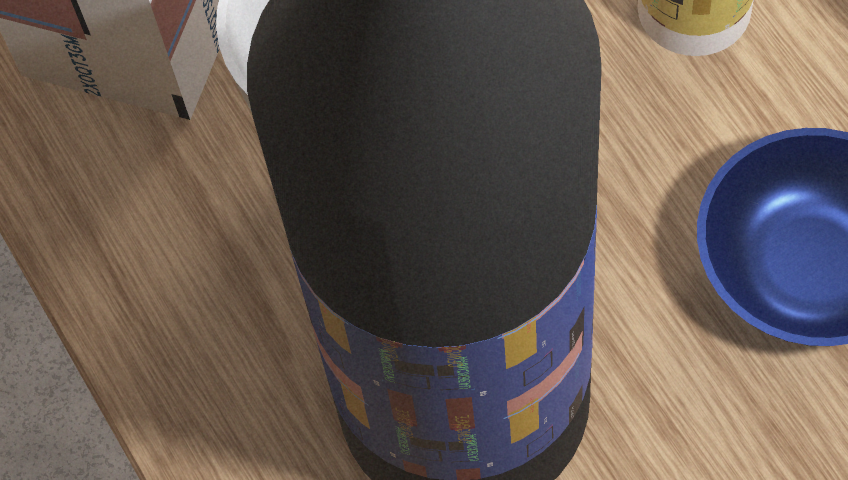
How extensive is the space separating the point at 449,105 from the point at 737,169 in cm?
27.6

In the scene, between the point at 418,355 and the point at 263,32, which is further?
the point at 418,355

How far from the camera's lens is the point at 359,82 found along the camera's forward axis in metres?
0.473

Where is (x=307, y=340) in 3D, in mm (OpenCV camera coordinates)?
(-41, 36, 736)

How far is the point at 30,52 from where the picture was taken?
76.6 centimetres

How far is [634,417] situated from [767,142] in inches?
4.26

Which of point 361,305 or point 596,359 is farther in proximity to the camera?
point 596,359

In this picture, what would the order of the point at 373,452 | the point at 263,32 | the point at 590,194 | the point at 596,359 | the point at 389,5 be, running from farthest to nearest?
1. the point at 596,359
2. the point at 373,452
3. the point at 590,194
4. the point at 263,32
5. the point at 389,5

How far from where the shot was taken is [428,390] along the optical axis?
1.953ft

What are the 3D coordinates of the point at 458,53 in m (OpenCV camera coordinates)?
(0.008, -0.042, 0.467)

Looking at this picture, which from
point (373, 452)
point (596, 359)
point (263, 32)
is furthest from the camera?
point (596, 359)

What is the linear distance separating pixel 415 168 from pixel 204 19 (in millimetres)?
294

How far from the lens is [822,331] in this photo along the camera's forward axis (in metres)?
0.714

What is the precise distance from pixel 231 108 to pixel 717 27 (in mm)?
183

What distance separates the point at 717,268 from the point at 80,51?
242 mm

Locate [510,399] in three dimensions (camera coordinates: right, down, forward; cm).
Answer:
(2.6, 4.7, 61.2)

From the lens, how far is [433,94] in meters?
0.472

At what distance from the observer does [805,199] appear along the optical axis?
74.2 centimetres

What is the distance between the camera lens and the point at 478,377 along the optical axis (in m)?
0.588

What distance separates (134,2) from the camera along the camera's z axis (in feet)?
2.305

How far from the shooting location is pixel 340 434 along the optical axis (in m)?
0.720

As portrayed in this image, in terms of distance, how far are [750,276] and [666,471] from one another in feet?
0.253
